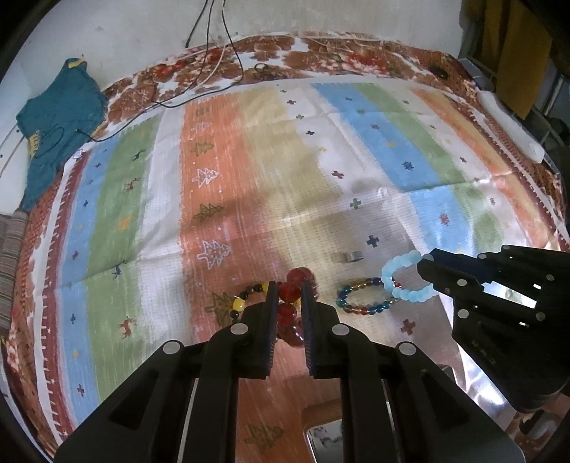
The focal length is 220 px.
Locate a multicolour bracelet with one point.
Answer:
[363,297]

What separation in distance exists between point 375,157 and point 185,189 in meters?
0.305

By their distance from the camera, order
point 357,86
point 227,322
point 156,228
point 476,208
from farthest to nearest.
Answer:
point 357,86, point 476,208, point 156,228, point 227,322

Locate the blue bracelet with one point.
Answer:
(406, 276)

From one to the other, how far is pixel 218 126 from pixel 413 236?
1.235 feet

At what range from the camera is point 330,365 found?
0.203 ft

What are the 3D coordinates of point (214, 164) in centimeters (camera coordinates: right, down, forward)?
(-11.6, -11.2, 31.9)

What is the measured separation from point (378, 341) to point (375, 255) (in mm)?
103

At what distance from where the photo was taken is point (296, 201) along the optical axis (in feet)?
0.928

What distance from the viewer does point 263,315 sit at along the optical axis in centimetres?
8.6

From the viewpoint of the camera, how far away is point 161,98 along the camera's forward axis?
17.54 inches

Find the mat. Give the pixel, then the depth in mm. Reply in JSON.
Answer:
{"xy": [249, 150], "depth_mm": 333}

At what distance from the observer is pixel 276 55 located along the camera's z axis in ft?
1.718

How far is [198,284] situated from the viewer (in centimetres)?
23.1

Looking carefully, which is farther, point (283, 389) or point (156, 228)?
point (156, 228)

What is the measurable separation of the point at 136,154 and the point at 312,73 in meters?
0.503

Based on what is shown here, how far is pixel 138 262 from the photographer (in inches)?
9.24

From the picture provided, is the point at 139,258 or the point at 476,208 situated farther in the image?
the point at 476,208

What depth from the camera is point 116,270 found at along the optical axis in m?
0.228

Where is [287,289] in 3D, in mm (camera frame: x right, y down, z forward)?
(-1, 30, 119)

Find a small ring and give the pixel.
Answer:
(351, 257)
